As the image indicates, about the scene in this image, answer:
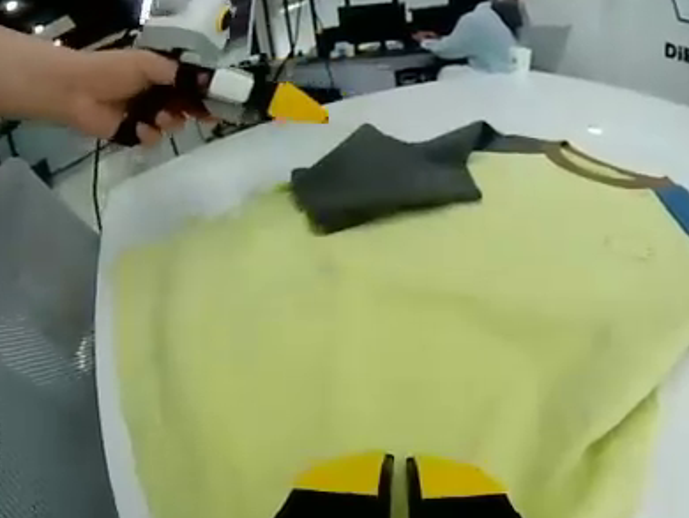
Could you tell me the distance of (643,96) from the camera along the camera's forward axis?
65.3 cm

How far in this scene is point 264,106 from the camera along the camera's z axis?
0.909ft

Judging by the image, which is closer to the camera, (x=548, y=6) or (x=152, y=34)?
(x=152, y=34)

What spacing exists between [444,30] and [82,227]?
223.4 cm

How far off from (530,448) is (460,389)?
0.038 m

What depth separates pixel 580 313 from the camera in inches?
6.10

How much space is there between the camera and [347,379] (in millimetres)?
152

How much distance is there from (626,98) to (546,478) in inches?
35.06

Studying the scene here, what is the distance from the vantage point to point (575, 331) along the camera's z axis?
147 millimetres

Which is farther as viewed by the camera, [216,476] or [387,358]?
[387,358]

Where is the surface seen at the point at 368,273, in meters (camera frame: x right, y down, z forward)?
(0.014, 0.008, 0.213)

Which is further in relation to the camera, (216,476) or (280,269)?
(280,269)

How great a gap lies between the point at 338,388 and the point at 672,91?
2.744 meters

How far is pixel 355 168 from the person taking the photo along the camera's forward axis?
302 millimetres

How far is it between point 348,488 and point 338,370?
7.8 centimetres

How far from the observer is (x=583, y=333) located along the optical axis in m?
0.144

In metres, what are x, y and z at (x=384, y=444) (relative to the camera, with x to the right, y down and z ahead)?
(0.013, 0.067, 0.123)

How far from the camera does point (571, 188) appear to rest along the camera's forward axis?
261mm

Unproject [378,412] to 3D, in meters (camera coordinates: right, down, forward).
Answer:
(0.012, 0.059, 0.135)

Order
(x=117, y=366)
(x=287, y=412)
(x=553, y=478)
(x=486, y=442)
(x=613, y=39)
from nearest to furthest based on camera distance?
(x=553, y=478) → (x=486, y=442) → (x=287, y=412) → (x=117, y=366) → (x=613, y=39)

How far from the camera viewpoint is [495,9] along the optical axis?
1.753 metres

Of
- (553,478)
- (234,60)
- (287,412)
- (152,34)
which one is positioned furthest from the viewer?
(234,60)

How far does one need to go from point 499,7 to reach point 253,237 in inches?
94.71
